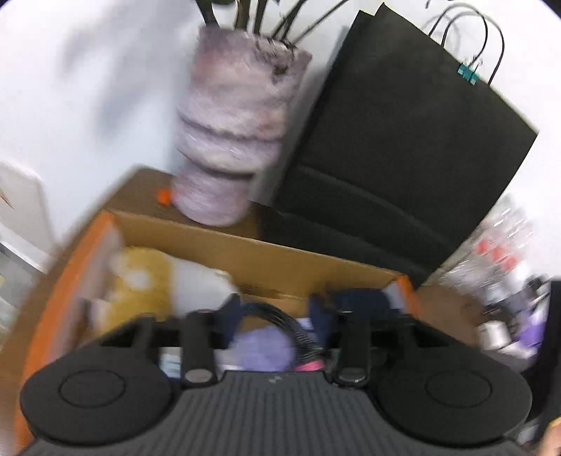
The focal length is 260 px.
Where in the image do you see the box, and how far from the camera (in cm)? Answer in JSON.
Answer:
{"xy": [281, 260], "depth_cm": 25.5}

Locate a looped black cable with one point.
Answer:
(277, 312)

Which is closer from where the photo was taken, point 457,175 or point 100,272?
point 100,272

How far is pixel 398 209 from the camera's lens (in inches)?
11.43

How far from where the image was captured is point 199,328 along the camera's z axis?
0.277 feet

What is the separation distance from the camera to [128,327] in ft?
0.261

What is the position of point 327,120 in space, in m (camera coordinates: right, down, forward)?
(0.050, -0.113, 0.239)

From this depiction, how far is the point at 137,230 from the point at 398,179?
27.5 centimetres

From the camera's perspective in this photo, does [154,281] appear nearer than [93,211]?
Yes

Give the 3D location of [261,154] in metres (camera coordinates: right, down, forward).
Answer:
(-0.016, -0.086, 0.273)

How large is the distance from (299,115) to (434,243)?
255 millimetres

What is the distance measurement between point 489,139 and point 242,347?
13.50 inches

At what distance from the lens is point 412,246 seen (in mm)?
317

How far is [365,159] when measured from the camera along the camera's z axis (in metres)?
0.260

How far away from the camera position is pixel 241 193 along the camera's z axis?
32.4cm

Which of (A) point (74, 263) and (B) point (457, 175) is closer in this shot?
(A) point (74, 263)

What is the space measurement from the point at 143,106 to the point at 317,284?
14.58 inches

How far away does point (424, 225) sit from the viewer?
295 mm

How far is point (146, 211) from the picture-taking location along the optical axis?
312 mm
